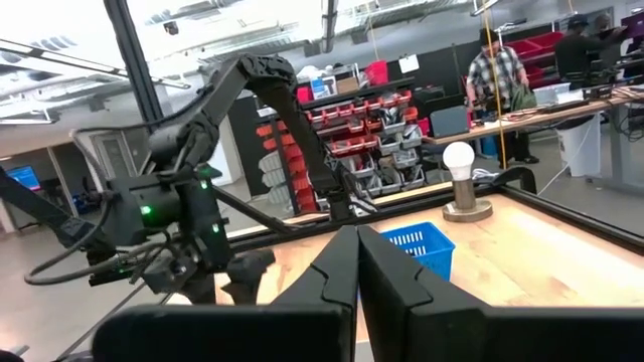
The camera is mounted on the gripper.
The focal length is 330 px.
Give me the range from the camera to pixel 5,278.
approx. 396.5 centimetres
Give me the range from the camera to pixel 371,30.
approx. 427.4 centimetres
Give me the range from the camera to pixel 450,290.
approx. 6.3 centimetres
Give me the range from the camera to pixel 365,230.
approx. 9.9 centimetres
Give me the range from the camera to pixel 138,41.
approx. 70.1 centimetres
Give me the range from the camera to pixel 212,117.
approx. 44.4 centimetres
